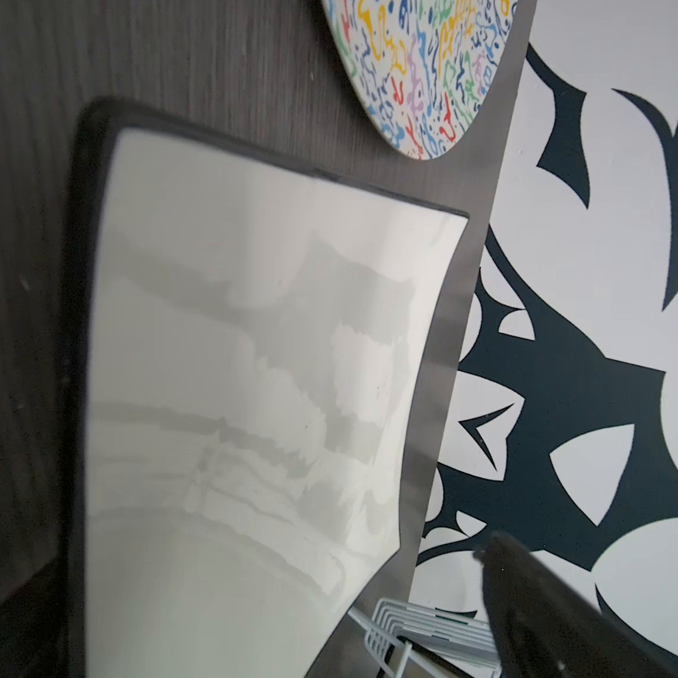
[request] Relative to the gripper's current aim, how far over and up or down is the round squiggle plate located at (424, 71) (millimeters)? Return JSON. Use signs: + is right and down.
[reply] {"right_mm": 71, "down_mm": -109}
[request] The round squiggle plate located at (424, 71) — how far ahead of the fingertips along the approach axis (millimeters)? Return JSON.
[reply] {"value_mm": 169}
